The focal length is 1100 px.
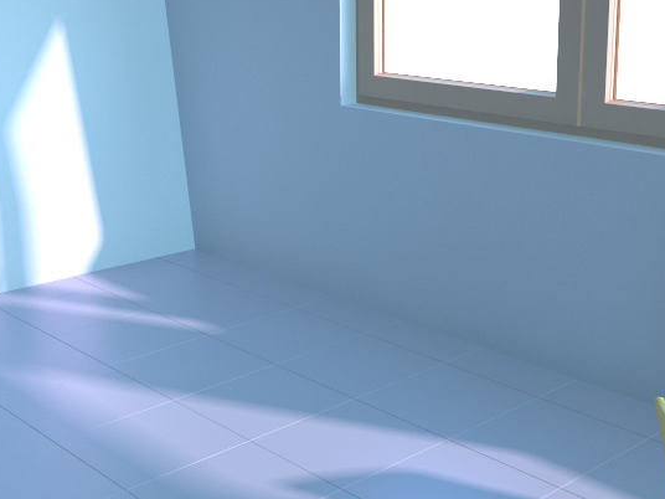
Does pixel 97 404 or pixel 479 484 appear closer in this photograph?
pixel 479 484

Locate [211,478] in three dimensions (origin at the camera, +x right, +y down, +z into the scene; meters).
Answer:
(-0.30, 0.57, 2.75)

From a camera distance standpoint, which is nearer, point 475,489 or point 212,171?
point 475,489

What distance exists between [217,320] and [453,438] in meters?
1.15

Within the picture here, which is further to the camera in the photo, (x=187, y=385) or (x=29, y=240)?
(x=29, y=240)

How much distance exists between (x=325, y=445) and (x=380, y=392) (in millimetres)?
367

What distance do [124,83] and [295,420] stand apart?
6.18ft

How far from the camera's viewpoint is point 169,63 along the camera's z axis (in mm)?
4514

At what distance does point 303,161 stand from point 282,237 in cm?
34

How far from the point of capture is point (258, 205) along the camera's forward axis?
169 inches

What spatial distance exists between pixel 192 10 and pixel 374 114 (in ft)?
3.49

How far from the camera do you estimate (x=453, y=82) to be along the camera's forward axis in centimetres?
352

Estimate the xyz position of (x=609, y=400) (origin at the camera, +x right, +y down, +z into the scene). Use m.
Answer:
(0.78, 0.42, 3.19)

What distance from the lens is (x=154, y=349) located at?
11.7 ft

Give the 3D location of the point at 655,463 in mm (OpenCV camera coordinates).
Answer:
(806, 533, 2827)

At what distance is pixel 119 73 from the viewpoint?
4.36 m

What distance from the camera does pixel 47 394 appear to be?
324cm

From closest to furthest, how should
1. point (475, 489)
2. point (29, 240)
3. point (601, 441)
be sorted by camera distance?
point (475, 489), point (601, 441), point (29, 240)

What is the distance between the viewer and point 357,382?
331 centimetres

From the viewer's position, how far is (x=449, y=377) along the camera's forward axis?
11.0 feet

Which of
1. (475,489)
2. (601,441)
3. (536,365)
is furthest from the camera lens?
(536,365)

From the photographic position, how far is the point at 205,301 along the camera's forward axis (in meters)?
4.03

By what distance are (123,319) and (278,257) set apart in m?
0.71
